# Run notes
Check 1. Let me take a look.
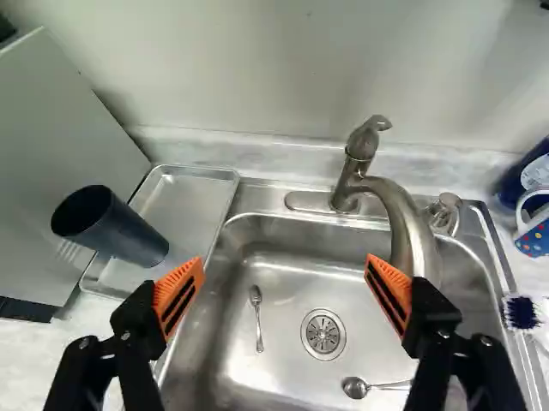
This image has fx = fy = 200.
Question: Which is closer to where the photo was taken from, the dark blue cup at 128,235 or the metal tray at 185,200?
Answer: dark blue cup

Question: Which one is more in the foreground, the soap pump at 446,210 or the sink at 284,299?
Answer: soap pump

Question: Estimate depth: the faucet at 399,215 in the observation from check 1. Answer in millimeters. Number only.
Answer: 219

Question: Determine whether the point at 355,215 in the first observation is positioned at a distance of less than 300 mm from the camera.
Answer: Nope.

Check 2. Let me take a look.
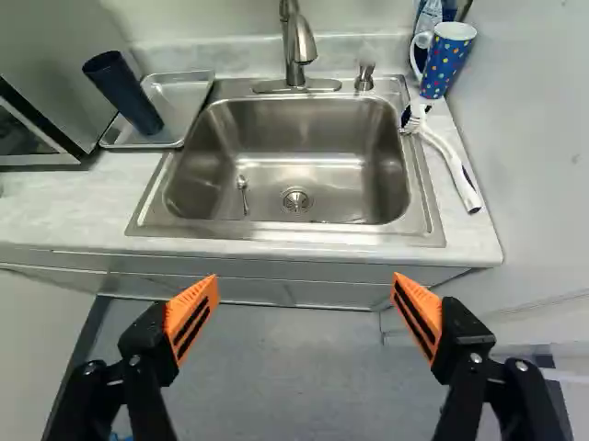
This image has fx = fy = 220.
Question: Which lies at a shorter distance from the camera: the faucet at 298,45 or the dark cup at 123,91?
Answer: faucet

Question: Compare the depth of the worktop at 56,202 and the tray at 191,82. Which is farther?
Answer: tray

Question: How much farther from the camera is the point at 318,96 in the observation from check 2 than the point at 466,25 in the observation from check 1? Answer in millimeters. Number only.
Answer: 365

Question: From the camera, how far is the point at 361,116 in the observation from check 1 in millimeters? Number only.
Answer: 394

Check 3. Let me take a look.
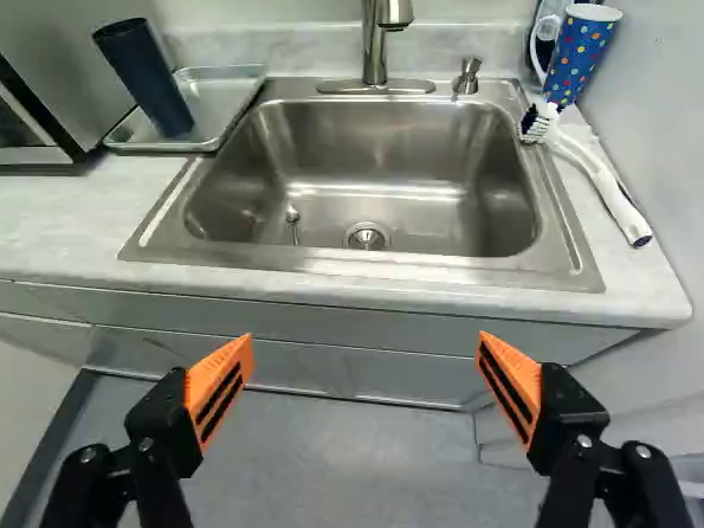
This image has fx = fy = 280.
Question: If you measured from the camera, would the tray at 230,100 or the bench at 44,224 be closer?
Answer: bench

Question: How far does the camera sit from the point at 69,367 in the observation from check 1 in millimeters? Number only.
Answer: 88

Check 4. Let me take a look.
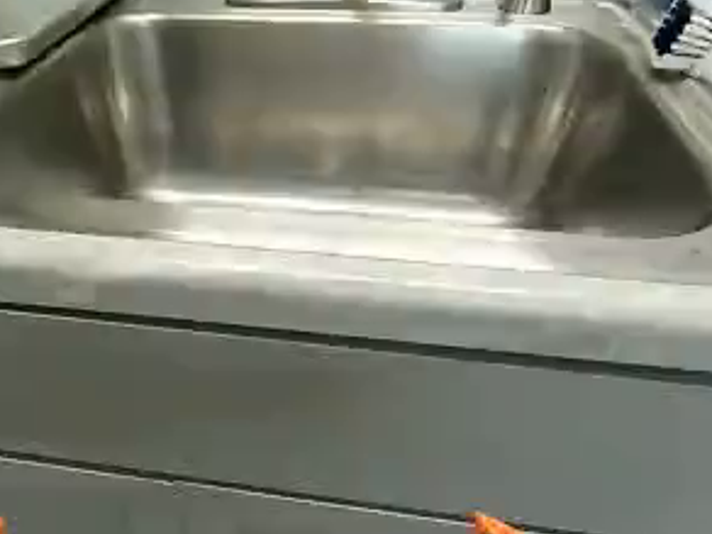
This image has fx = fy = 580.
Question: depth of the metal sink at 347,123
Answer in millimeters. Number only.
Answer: 753

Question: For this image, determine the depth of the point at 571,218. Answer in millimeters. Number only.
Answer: 644

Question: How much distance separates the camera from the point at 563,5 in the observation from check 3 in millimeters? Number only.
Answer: 494

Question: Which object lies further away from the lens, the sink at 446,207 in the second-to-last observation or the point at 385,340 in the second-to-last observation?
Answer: sink at 446,207 in the second-to-last observation

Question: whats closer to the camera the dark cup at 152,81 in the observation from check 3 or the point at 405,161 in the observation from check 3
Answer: dark cup at 152,81 in the observation from check 3

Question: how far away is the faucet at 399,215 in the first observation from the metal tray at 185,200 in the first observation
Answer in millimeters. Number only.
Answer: 459

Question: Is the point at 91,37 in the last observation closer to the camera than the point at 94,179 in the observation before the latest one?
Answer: Nope.

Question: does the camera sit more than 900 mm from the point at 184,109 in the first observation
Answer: Nope.

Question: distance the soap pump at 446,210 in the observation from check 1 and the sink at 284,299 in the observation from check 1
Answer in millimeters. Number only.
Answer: 433

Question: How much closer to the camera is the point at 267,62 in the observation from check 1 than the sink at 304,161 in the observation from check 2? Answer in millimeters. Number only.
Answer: 434

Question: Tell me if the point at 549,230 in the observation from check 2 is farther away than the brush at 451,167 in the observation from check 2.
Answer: Nope.

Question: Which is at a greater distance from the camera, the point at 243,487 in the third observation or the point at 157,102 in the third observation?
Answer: point at 243,487 in the third observation

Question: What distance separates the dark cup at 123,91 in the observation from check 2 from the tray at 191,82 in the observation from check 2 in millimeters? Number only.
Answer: 263

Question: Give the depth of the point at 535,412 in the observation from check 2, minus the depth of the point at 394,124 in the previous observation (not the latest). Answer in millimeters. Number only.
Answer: -566

